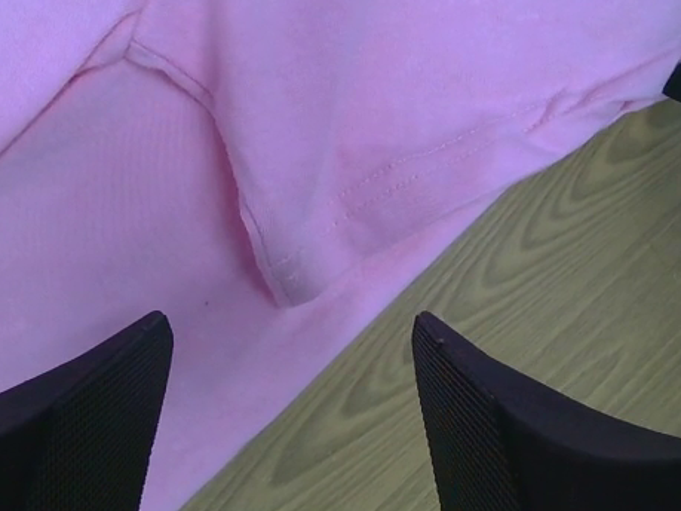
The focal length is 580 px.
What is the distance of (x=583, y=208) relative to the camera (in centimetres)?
22.5

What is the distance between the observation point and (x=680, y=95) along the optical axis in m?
0.21

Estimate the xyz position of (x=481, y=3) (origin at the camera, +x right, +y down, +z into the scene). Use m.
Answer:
(0.043, -0.077, 0.179)

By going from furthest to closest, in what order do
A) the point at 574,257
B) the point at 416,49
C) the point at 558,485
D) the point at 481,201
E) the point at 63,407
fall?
the point at 574,257 → the point at 481,201 → the point at 416,49 → the point at 63,407 → the point at 558,485

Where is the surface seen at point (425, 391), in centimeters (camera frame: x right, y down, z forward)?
(2.0, 3.3, 14.1)

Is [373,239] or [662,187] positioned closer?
[373,239]

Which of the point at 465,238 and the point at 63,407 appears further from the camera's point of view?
the point at 465,238

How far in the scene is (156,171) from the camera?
0.525ft

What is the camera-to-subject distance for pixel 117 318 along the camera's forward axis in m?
0.17

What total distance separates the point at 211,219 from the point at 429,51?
83 millimetres

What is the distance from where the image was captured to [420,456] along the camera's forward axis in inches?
9.01

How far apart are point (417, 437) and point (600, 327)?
89mm

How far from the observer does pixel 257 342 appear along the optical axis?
0.18 metres

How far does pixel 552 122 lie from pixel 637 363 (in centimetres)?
12.6

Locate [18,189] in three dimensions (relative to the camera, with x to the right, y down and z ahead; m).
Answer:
(-0.085, -0.017, 0.148)

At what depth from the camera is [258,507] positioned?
208 mm

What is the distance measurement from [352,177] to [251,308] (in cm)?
5.1

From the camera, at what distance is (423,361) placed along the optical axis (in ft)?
0.47

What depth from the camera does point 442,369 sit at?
0.12m

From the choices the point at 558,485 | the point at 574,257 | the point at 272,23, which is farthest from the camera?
the point at 574,257

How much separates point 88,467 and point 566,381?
20.3 cm

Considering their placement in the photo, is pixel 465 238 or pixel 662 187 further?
pixel 662 187

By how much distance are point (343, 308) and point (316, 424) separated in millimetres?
47
